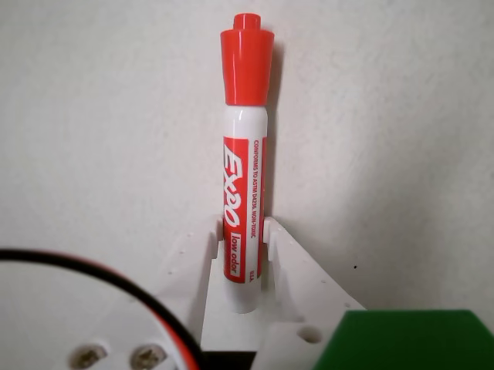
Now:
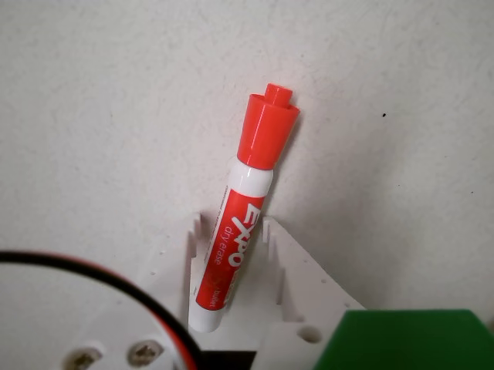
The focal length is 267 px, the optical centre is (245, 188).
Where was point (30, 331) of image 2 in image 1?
out of view
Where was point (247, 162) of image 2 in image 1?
moved
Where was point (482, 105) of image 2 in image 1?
out of view
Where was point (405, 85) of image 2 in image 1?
out of view
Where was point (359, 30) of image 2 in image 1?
out of view
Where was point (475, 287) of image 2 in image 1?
out of view
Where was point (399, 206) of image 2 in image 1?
out of view
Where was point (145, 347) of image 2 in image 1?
on the gripper
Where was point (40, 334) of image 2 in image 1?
out of view
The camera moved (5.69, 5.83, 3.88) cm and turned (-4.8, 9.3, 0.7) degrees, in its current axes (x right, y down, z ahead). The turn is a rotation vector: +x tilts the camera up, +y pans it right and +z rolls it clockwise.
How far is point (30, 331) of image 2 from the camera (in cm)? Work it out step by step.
In image 1: out of view, so can't triangulate
Estimated depth ~ 16.7 cm
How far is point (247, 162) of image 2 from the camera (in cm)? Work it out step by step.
In image 1: it moved, so can't triangulate
Estimated depth ~ 11.2 cm
